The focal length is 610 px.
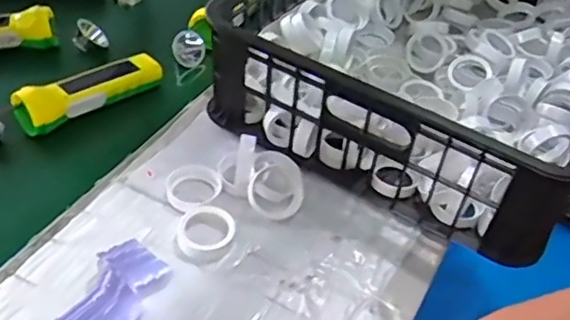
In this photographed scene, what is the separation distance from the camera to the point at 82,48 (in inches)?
31.68

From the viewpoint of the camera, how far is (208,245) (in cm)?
57.4

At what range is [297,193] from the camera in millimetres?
625

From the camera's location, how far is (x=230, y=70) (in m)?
0.65

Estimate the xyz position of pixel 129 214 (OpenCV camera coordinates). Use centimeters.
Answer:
(-15.2, 5.4, 60.6)

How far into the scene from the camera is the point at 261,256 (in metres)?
0.58

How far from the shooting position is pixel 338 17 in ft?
2.63

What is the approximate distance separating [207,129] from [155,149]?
66 mm

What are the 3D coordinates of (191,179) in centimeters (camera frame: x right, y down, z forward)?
(-9.5, 2.1, 63.4)

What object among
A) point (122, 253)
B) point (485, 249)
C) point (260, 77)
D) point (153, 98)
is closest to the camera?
point (122, 253)

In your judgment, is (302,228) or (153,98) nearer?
(302,228)

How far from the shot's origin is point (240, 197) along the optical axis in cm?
62.1

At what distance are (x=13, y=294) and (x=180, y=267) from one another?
0.463 ft

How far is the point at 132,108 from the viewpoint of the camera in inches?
29.95

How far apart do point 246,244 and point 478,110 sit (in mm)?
301

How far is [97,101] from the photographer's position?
2.321ft

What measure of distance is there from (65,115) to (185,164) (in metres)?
0.14

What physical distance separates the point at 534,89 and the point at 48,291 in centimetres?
59.7

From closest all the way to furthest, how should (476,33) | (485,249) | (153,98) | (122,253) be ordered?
(122,253)
(485,249)
(153,98)
(476,33)

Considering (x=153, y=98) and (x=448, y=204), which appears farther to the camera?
(x=153, y=98)

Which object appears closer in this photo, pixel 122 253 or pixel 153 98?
pixel 122 253

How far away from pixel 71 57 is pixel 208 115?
0.23 m

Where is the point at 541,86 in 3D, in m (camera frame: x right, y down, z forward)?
(0.319, -0.091, 0.745)
